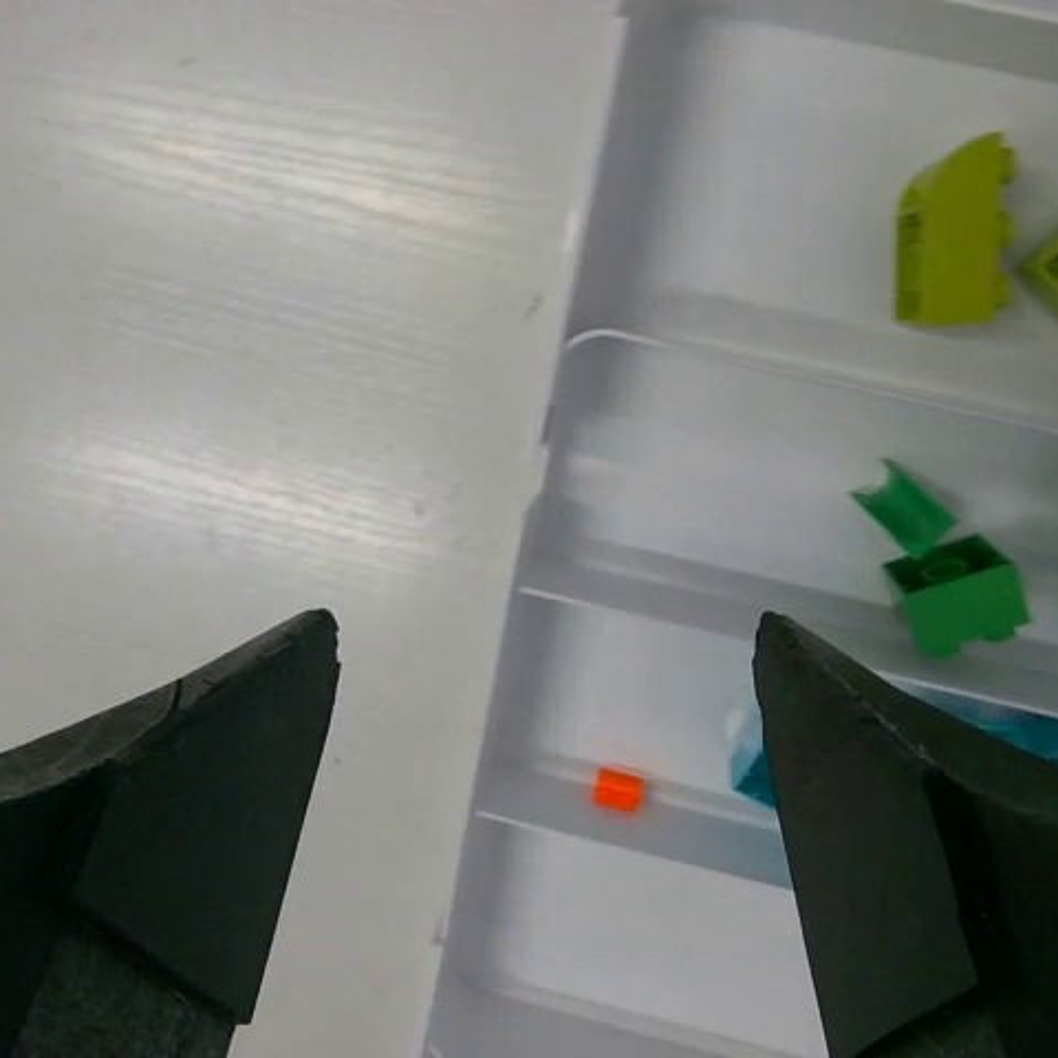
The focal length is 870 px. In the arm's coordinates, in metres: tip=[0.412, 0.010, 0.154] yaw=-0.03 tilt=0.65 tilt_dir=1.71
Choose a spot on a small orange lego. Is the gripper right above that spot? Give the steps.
Small orange lego: at (616, 792)
Where the gripper would land: (614, 484)
Gap right in the picture: about 0.002 m
Gap up in the picture: about -0.107 m
Picture right, in the arm's axes = (cos(yaw), sin(yaw)) = (cos(-0.03), sin(-0.03)) = (1.000, -0.030)
Picture up, in the arm's axes = (-sin(yaw), cos(yaw)) = (0.030, 1.000)
Move = gap right * picture right + gap up * picture up = 0.002 * (1.000, -0.030) + (-0.107) * (0.030, 1.000) = (-0.001, -0.107) m
New position = tip + move = (0.412, 0.010) + (-0.001, -0.107) = (0.411, -0.097) m
Distance to move = sqrt((-0.001)^2 + (-0.107)^2) = 0.107 m
Lined up (within 0.02 m)? 0.107 >= 0.02, so no
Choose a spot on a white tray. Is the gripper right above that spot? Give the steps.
White tray: at (739, 384)
Where the gripper would land: (614, 484)
Gap right in the picture: about 0.038 m
Gap up in the picture: about 0.032 m
Picture right, in the arm's axes = (cos(yaw), sin(yaw)) = (cos(-0.03), sin(-0.03)) = (1.000, -0.030)
Picture up, in the arm's axes = (-sin(yaw), cos(yaw)) = (0.030, 1.000)
Move = gap right * picture right + gap up * picture up = 0.038 * (1.000, -0.030) + 0.032 * (0.030, 1.000) = (0.039, 0.031) m
New position = tip + move = (0.412, 0.010) + (0.039, 0.031) = (0.451, 0.041) m
Distance to move = sqrt(0.039^2 + 0.031^2) = 0.050 m
Lined up (within 0.02 m)? 0.050 >= 0.02, so no
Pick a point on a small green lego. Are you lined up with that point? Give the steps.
Small green lego: at (955, 225)
Where the gripper would land: (614, 484)
Gap right in the picture: about 0.090 m
Gap up in the picture: about 0.076 m
Picture right, in the arm's axes = (cos(yaw), sin(yaw)) = (cos(-0.03), sin(-0.03)) = (1.000, -0.030)
Picture up, in the arm's axes = (-sin(yaw), cos(yaw)) = (0.030, 1.000)
Move = gap right * picture right + gap up * picture up = 0.090 * (1.000, -0.030) + 0.076 * (0.030, 1.000) = (0.092, 0.073) m
New position = tip + move = (0.412, 0.010) + (0.092, 0.073) = (0.504, 0.083) m
Distance to move = sqrt(0.092^2 + 0.073^2) = 0.117 m
Lined up (within 0.02 m)? 0.117 >= 0.02, so no
